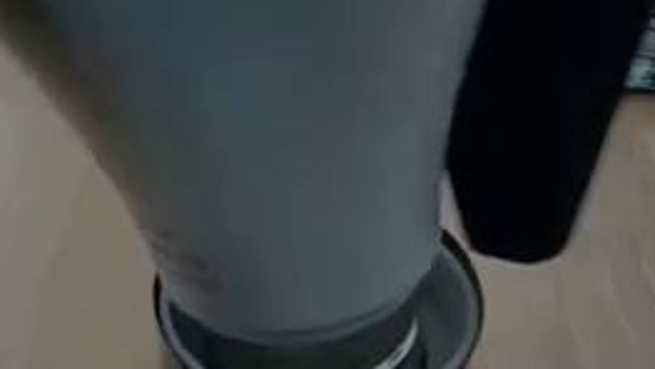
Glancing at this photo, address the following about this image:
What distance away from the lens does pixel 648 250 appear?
9.12 inches

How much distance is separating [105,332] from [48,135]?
103mm

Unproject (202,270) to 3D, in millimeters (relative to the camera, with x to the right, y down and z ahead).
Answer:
(-12, 8, 77)

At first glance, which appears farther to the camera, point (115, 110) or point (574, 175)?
point (574, 175)

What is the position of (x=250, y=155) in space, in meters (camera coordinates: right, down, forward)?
(-0.006, -0.002, 0.065)

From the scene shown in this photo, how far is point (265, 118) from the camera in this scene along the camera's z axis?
2.44 inches

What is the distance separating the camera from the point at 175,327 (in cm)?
8.9

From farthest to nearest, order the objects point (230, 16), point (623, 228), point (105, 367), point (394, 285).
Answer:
point (623, 228), point (105, 367), point (394, 285), point (230, 16)

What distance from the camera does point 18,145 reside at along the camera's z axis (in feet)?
0.879

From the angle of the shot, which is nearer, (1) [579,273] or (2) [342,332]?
(2) [342,332]

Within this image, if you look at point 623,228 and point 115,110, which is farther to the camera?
point 623,228

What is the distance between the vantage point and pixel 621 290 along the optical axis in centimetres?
21.7

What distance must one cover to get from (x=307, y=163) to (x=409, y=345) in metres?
0.033

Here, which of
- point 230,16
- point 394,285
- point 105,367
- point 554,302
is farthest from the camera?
point 554,302

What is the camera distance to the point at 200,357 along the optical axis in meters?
0.087

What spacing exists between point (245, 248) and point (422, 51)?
0.023 meters

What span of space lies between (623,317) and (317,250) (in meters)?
0.156

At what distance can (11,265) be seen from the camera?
0.706ft

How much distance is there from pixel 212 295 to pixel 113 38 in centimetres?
3.2

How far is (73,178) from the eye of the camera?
25.3 cm

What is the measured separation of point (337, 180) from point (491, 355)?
0.455ft

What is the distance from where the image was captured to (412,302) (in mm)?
91

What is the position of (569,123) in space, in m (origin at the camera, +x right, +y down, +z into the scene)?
(0.023, -0.006, 0.082)
